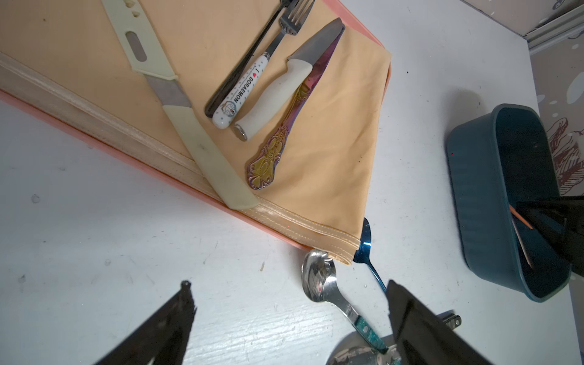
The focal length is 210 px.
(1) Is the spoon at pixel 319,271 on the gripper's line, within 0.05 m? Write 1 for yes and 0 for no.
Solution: 0
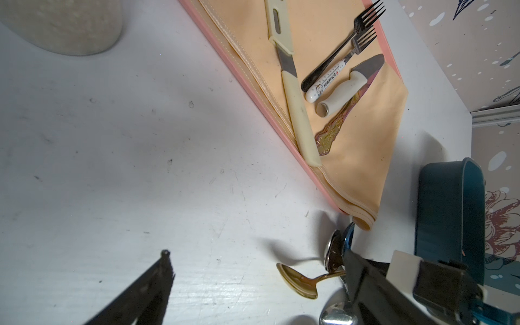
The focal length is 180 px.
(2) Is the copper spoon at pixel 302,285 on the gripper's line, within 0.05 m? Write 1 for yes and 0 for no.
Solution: 0
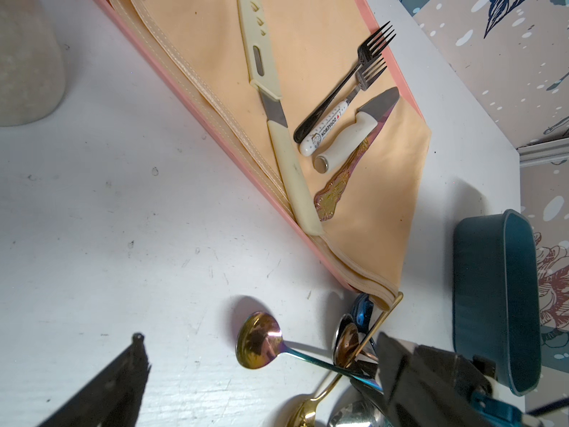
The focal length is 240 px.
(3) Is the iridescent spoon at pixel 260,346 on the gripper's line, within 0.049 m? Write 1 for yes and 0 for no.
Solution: 0
